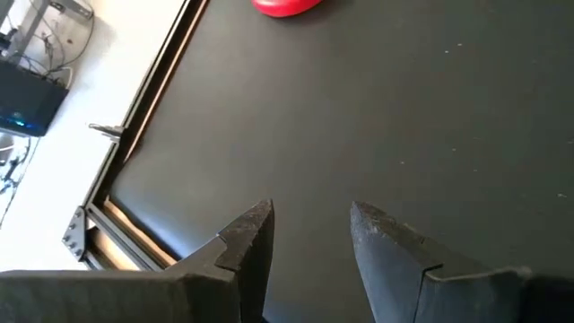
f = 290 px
What's the range from the camera to the surface at <462, 117>?
A. 356 mm
B. 253 mm
B

Judging from the image, how far is the surface at <508, 136> from the surface at <290, 21>?
A. 180 mm
B. 274 mm
B

The surface at <204, 61> or the surface at <326, 14>: which one is nearer the camera?
A. the surface at <326, 14>
B. the surface at <204, 61>
A

Which is farther away in this picture, the surface at <473, 81> or the surface at <290, 21>?
A. the surface at <290, 21>
B. the surface at <473, 81>
A

The surface at <508, 136> and the surface at <404, 301>: which of them is farther from the lens?
A. the surface at <404, 301>
B. the surface at <508, 136>
B

